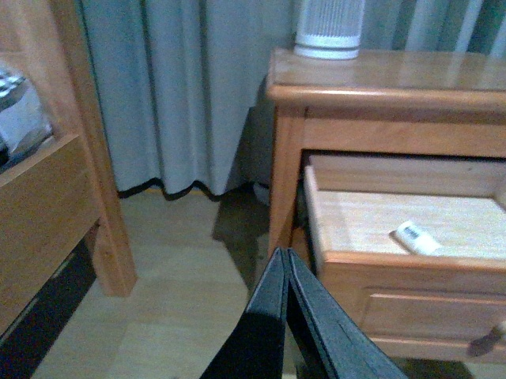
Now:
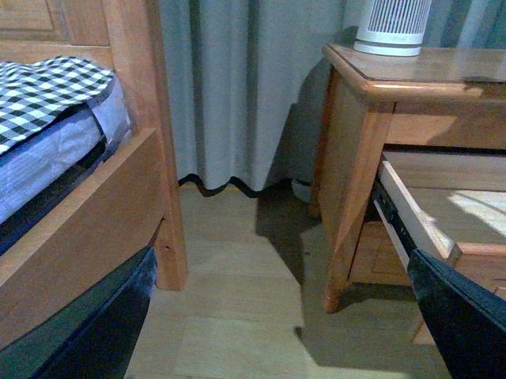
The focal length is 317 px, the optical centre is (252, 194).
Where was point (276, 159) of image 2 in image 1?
[236, 162]
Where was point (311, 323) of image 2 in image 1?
hidden
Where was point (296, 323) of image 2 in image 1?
hidden
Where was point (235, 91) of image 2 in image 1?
[192, 95]
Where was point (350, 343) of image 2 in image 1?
hidden
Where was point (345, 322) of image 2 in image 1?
hidden
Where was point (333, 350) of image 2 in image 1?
hidden
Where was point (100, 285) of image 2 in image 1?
on the gripper
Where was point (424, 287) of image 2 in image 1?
on the gripper
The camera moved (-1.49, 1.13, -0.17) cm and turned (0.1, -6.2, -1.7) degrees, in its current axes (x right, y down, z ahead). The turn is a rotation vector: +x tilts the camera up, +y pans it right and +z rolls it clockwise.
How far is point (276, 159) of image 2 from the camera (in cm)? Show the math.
Same point in image 1: (236, 162)
Lens distortion: small
With the camera's turn undone = (236, 162) rotated by (-0.1, 6.2, 1.7) degrees = (271, 163)
Parallax in x = 271 − 276 = -5 px, too small to triangulate
Depth ≈ 99.0 cm
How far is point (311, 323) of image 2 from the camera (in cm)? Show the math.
Same point in image 1: hidden, so can't triangulate
Depth ≈ 65.2 cm
